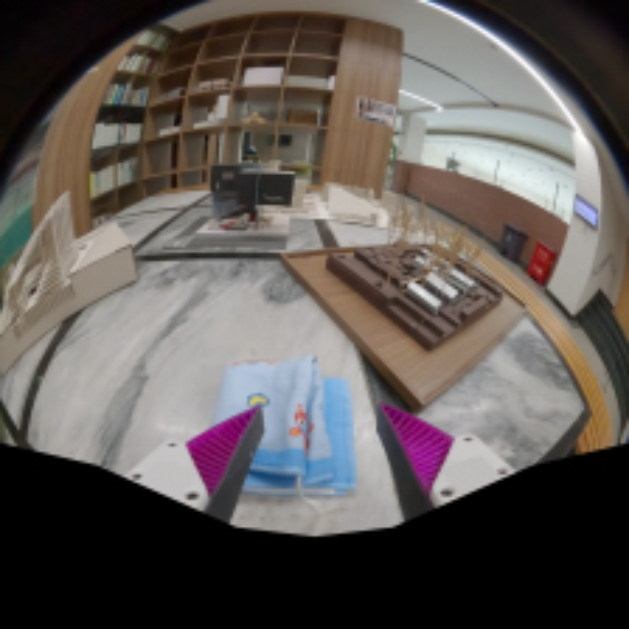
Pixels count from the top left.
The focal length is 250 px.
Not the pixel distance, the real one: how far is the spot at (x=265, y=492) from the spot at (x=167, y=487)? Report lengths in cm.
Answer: 15.6 cm.
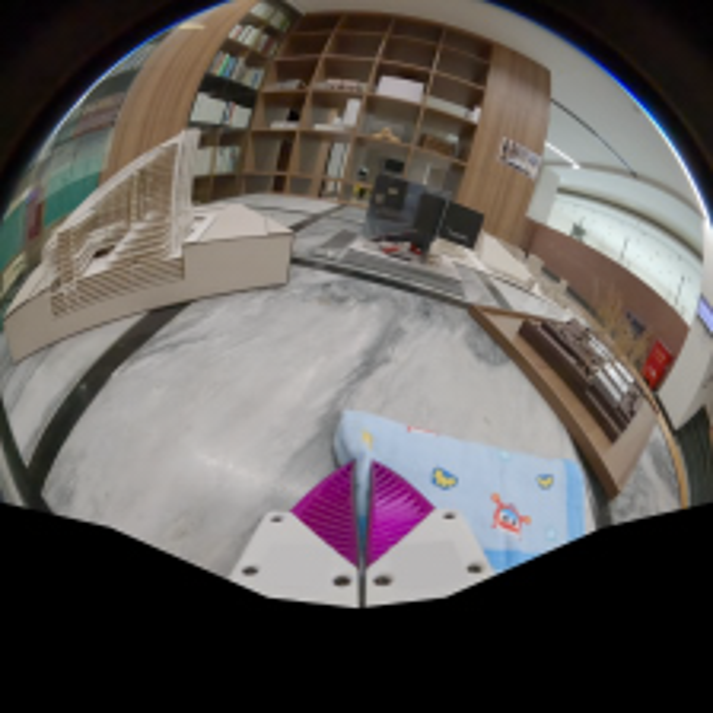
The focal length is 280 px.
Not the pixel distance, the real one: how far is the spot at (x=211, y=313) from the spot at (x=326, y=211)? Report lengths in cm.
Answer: 100.4 cm.
